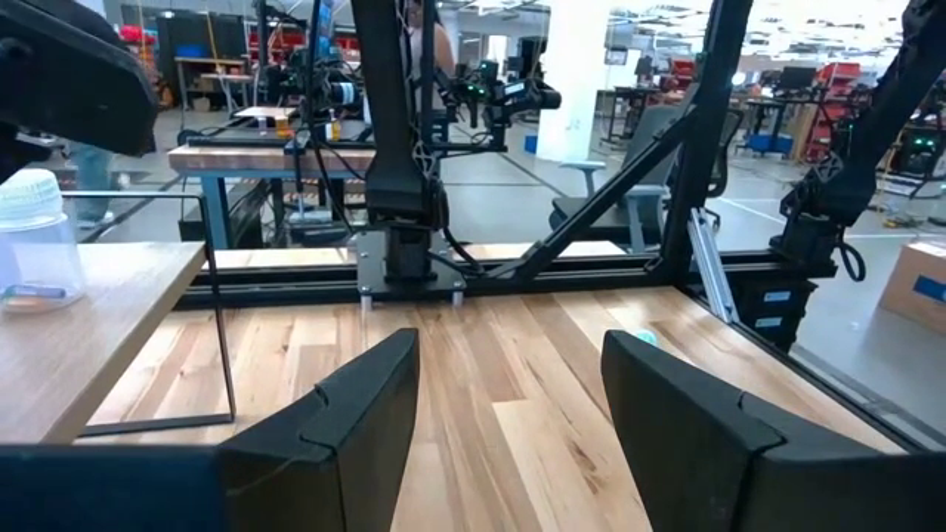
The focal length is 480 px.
Figure out whether the white cap lies left or right of the hand.
Left.
How much reach is still needed along the approach axis to get level with the white cap (millimeters)?
119 mm.
For the white cap, give the up-or-down offset from the gripper's boresight in the wrist image. Use millimeters.
12 mm up.
